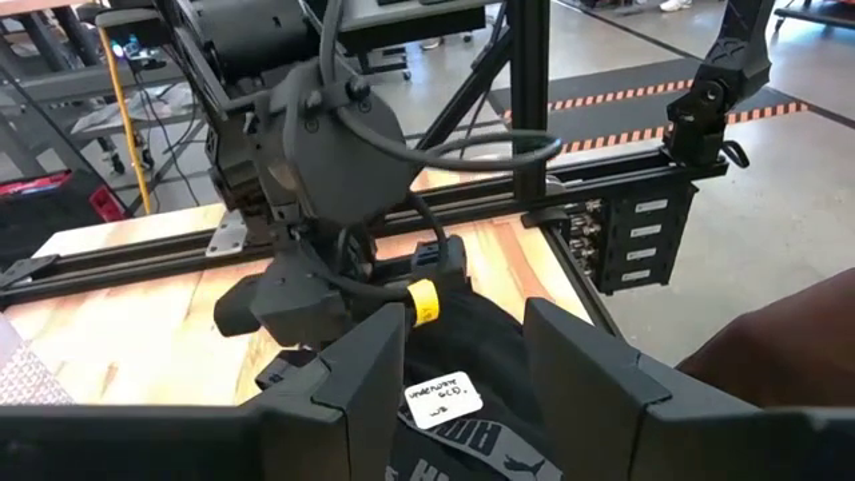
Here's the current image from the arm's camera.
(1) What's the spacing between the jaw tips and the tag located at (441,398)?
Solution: 0.242 metres
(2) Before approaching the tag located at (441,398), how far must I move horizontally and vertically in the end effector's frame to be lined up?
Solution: 0.003 metres left / 0.168 metres down
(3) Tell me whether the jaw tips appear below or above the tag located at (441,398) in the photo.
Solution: above
